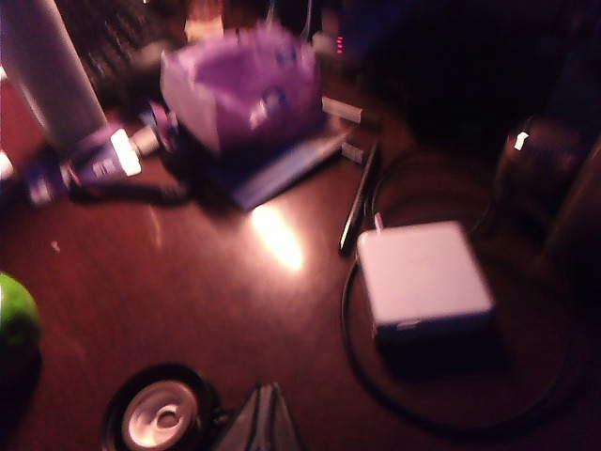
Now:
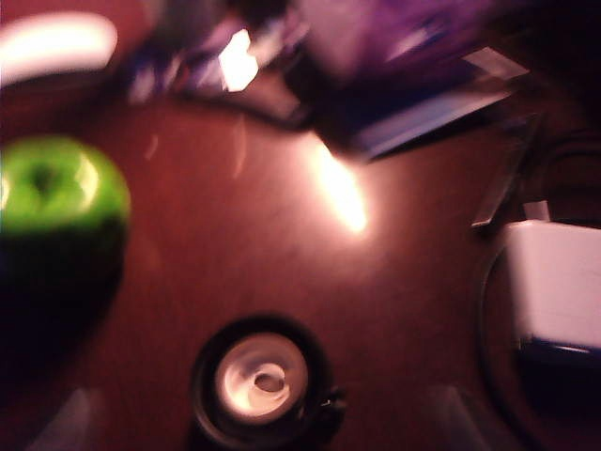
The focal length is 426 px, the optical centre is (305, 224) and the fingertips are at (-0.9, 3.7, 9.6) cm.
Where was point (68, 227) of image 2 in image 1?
out of view
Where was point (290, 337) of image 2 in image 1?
[180, 377]
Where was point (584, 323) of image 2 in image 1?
[414, 300]
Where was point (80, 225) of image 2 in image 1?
out of view
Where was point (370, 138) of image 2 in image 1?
[241, 196]
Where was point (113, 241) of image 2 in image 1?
[22, 338]
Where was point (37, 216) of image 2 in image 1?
out of view
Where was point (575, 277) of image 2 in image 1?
[403, 268]
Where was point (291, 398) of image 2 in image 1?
[183, 425]
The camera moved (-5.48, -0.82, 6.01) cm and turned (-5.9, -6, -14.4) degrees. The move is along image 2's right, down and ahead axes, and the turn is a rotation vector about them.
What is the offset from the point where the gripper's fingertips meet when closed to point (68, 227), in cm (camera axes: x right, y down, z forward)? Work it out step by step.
Same point in image 1: out of view, so can't triangulate
Depth by eye ≈ 20.9 cm
Right of the camera = (x − centre x) × depth / focal length = (68 − 305) × 20.9 / 426 = -11.6 cm
Down from the camera = (y − centre y) × depth / focal length = (227 − 224) × 20.9 / 426 = 0.1 cm
Offset = (right, down, depth) − fingertips = (-11.6, 0.1, 20.9) − (-0.9, 3.7, 9.6) = (-10.7, -3.6, 11.3) cm
Between the fingers? no
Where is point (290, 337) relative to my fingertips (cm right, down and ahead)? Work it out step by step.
Same point in image 1: (180, 377)
Lens distortion: small
Without the rotation = (180, 377) rotated by (5.9, 6, 14.4) degrees = (203, 298)
Shift in x = 203 − 290 = -87 px
Pixels from centre = 203 − 305 = -102 px
Depth = (focal length × move right − pixels from centre × move ahead) / shift = (426 × (-5.48) − (-102) × 6.01) / (-87) = (-2334.48 − (-613.02)) / (-87) = -1721.46 / (-87) = 19.8 cm
Right of the camera = (x − centre x) × depth / focal length = (290 − 305) × 19.8 / 426 = -0.7 cm
Down from the camera = (y − centre y) × depth / focal length = (337 − 224) × 19.8 / 426 = 5.3 cm
Offset = (right, down, depth) − fingertips = (-0.7, 5.3, 19.8) − (-0.9, 3.7, 9.6) = (0.2, 1.6, 10.2) cm
Between the fingers? no
